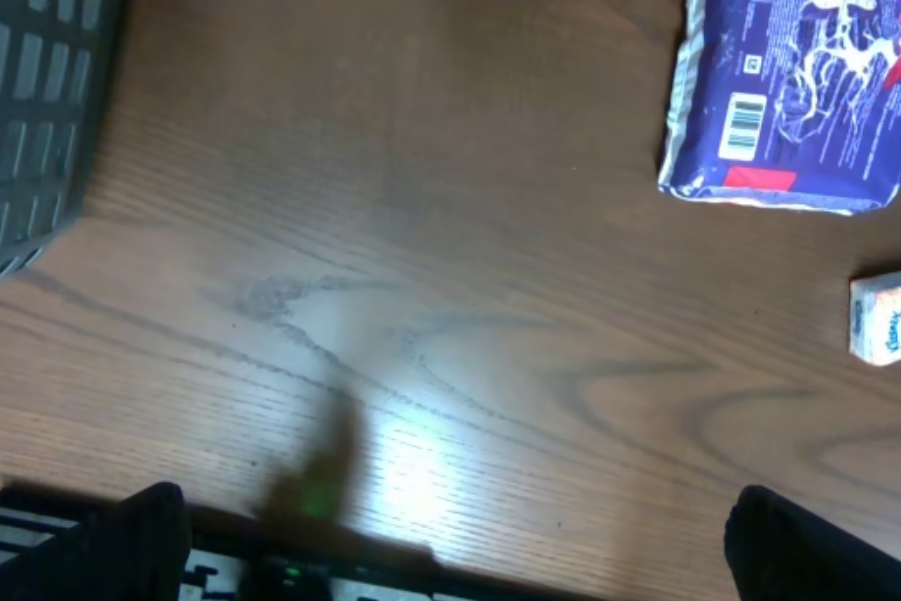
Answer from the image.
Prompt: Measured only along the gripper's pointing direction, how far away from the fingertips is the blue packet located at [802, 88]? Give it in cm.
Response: Roughly 25.3 centimetres ahead of the tips.

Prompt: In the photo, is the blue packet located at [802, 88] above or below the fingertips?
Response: The blue packet located at [802, 88] appears above the fingertips in the photo.

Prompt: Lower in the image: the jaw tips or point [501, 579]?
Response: Point [501, 579] is lower in the image.

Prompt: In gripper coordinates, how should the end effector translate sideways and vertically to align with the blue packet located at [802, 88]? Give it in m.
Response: It's 0.186 metres to the right and 0.049 metres up.

